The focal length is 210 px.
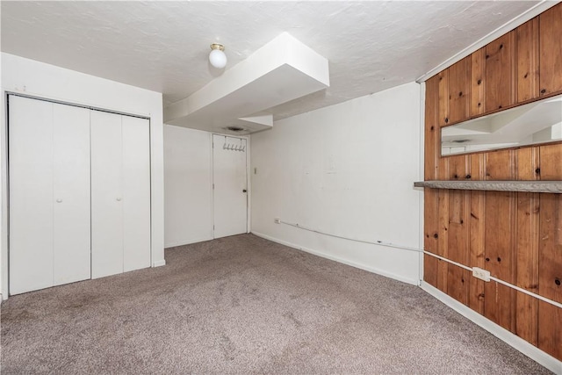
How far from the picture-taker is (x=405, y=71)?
219cm

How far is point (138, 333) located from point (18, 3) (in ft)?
7.88

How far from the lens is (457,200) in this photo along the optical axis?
6.43 feet

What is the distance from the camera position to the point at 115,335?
1.60 meters

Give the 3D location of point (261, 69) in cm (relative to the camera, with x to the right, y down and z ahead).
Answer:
(-17, -102, 185)

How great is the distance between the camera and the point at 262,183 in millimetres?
4461

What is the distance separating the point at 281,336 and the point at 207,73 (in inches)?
101

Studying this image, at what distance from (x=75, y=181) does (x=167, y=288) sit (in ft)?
5.16

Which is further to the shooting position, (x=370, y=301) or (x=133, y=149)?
(x=133, y=149)

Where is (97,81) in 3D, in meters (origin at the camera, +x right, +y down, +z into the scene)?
(-2.10, -1.21, 2.45)

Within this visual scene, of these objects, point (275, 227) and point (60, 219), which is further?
point (275, 227)

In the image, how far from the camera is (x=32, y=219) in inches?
84.9

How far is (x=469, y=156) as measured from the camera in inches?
71.9

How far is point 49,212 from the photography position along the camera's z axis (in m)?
2.24

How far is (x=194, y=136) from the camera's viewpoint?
397 centimetres

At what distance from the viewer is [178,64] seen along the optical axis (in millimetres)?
2131

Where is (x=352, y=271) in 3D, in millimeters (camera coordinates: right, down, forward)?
(919, 1082, 2752)

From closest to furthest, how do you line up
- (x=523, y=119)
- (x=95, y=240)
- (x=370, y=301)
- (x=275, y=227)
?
(x=523, y=119), (x=370, y=301), (x=95, y=240), (x=275, y=227)

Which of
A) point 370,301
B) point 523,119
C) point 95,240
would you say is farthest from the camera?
point 95,240

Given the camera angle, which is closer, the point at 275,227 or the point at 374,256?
the point at 374,256

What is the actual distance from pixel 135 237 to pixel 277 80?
8.45 ft

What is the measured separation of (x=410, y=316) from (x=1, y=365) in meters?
2.87

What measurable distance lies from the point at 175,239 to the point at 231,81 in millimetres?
2886
